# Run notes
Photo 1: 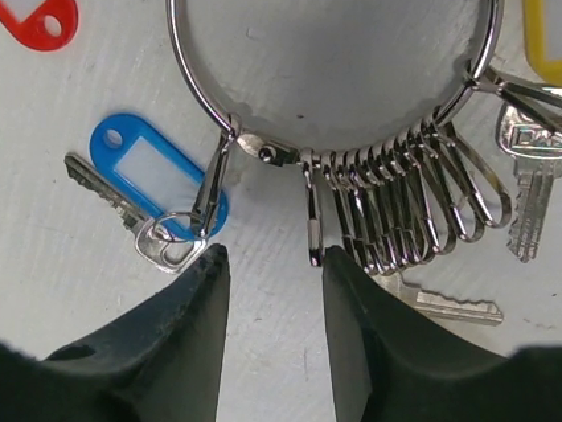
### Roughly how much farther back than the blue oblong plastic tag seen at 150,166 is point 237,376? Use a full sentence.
In this image, point 237,376 is behind the blue oblong plastic tag seen at 150,166 by roughly 0.039 m.

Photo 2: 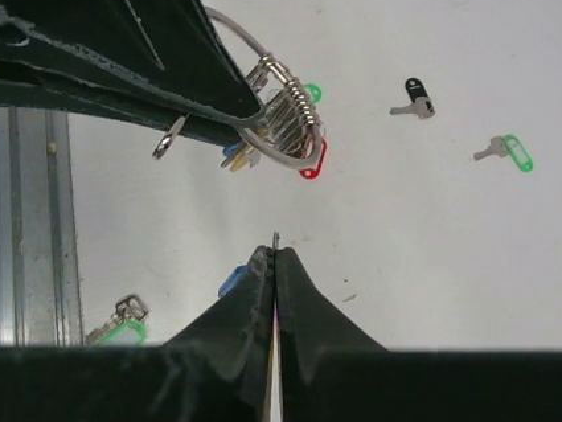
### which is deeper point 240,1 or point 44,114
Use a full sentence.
Between point 240,1 and point 44,114, the more distant from the lens is point 240,1.

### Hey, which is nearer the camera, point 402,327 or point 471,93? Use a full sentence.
In the comparison between point 402,327 and point 471,93, the closer to the camera is point 402,327.

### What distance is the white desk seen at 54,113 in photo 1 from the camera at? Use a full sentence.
The white desk seen at 54,113 in photo 1 lies at roughly 0.158 m from the camera.

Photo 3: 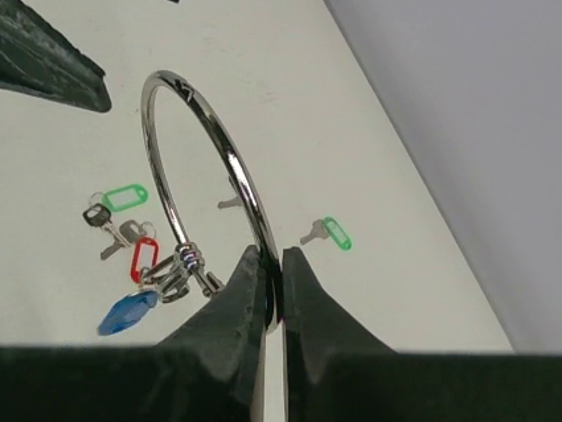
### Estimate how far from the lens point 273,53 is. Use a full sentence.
In this image, the depth of point 273,53 is roughly 0.758 m.

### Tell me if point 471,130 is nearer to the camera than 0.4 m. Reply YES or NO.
NO.

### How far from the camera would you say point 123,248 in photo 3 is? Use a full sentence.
Measured from the camera, point 123,248 in photo 3 is 0.486 m away.

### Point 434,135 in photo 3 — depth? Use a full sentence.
From the lens, point 434,135 in photo 3 is about 0.803 m away.

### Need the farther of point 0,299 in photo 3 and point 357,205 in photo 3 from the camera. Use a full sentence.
Of point 0,299 in photo 3 and point 357,205 in photo 3, the one farther from the camera is point 357,205 in photo 3.

